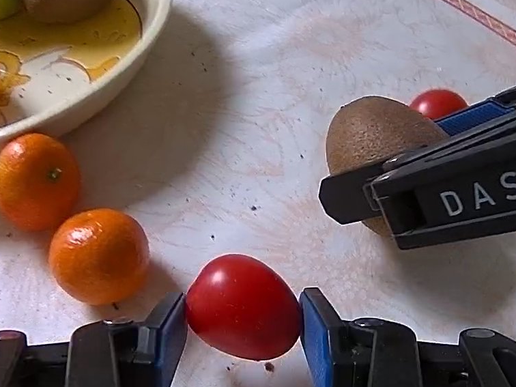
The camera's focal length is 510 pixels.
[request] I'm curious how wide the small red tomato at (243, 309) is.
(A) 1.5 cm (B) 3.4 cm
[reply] B
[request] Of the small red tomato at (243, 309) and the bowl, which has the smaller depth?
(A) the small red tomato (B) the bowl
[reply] A
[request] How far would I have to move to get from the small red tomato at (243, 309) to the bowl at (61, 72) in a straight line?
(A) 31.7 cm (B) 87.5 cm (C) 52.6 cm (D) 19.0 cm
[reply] D
